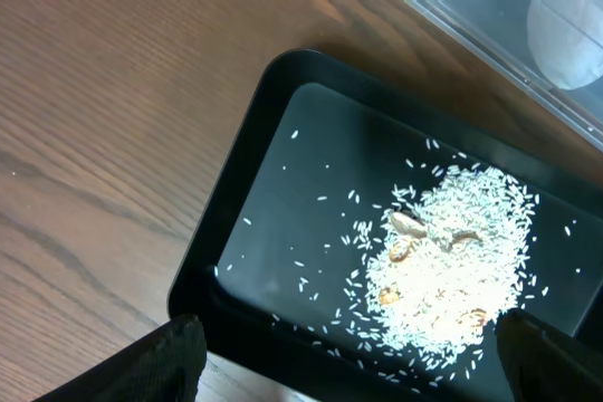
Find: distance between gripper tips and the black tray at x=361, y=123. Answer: The separation between the fingertips and the black tray at x=361, y=123 measures 17.0cm.
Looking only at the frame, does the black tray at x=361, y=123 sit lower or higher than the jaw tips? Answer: In the frame, the black tray at x=361, y=123 appears higher than the jaw tips.
